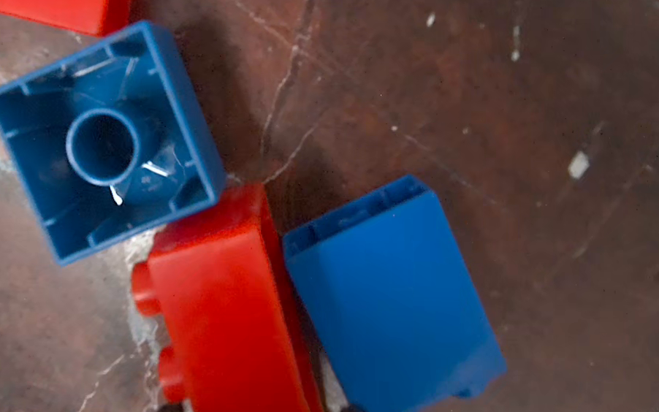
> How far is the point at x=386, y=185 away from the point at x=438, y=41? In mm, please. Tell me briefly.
Estimated: 31 mm.
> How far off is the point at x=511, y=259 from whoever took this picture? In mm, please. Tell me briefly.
The camera is 121 mm from the point at x=511, y=259.
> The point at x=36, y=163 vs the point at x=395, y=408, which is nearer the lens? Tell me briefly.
The point at x=36, y=163 is nearer.
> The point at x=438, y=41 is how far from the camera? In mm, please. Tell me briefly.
It's about 106 mm away.
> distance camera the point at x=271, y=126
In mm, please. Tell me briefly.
It's roughly 107 mm from the lens.
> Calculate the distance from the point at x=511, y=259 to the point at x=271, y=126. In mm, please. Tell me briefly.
Looks like 61 mm.
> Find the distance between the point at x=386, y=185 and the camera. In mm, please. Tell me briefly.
Its depth is about 108 mm.
